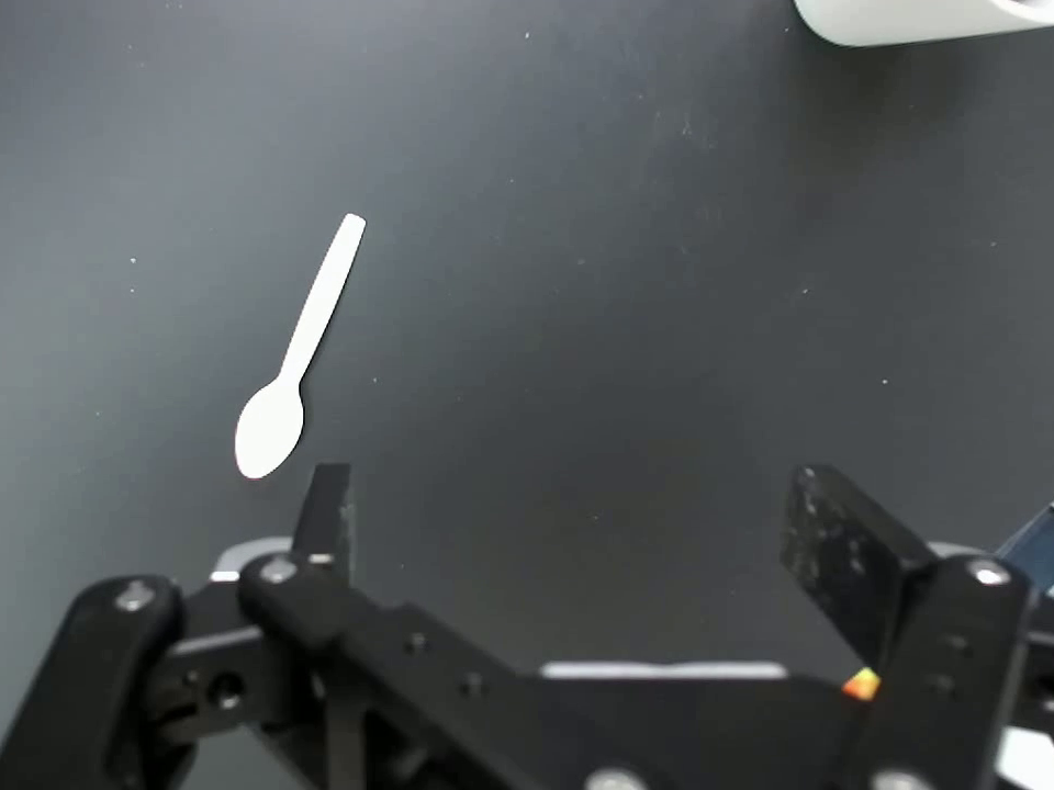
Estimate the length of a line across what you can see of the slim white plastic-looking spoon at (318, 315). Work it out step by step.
Real size ~ 15.2 cm
Edges: (247, 477), (361, 219)
Size in pixels = sqrt((361 - 247)**2 + (477 - 219)**2) = 282 px
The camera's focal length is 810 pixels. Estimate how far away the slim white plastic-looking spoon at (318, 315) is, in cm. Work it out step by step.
Depth = focal length * real size / size in pixels = 810 * 15.2 / 282 = 43.7 cm
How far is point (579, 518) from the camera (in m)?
0.454
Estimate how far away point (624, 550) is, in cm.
46.0
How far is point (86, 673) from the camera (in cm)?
9.3
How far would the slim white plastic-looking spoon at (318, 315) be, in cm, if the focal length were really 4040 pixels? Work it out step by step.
Depth = focal length * real size / size in pixels = 4040 * 15.2 / 282 = 217.8 cm
